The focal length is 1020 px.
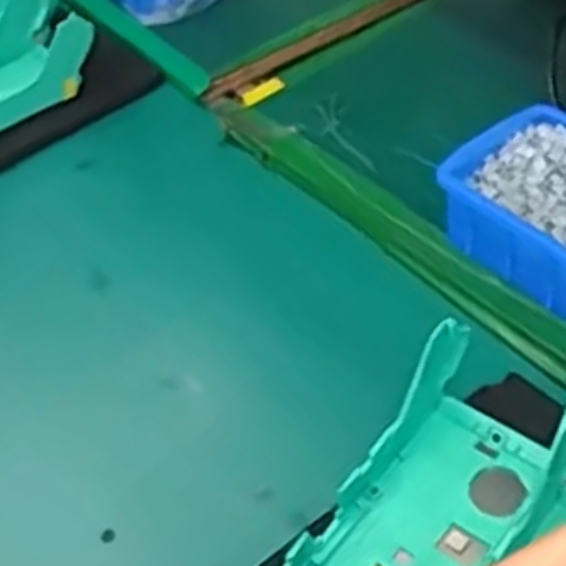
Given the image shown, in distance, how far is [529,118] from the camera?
0.596 metres

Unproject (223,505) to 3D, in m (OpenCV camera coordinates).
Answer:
(-0.044, 0.167, 0.785)

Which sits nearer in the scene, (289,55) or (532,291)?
(532,291)

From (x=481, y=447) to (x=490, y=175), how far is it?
0.529ft

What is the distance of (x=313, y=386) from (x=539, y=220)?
27.7 cm

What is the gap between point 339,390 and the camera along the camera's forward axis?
782 millimetres

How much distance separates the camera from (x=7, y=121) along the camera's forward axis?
0.732m

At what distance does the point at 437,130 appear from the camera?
71.5cm

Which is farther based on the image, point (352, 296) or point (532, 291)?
point (352, 296)

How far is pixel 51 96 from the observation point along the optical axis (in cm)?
73.4

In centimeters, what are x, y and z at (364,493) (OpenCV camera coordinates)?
(3.9, 9.9, 48.8)

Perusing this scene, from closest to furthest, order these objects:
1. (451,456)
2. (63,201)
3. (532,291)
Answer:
1. (451,456)
2. (532,291)
3. (63,201)

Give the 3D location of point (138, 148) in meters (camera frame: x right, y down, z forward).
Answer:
(-0.103, -0.097, 0.732)

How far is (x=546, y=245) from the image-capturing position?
1.749 ft

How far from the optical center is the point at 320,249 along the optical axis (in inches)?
30.12

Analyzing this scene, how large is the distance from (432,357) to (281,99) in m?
0.291

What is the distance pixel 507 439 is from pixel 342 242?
0.290 metres

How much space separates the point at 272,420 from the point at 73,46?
1.027 feet

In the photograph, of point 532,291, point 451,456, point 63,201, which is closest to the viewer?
point 451,456

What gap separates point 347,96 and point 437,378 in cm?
27.9

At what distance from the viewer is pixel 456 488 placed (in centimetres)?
48.8

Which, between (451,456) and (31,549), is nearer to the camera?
(451,456)

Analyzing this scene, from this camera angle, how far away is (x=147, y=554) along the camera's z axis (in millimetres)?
783
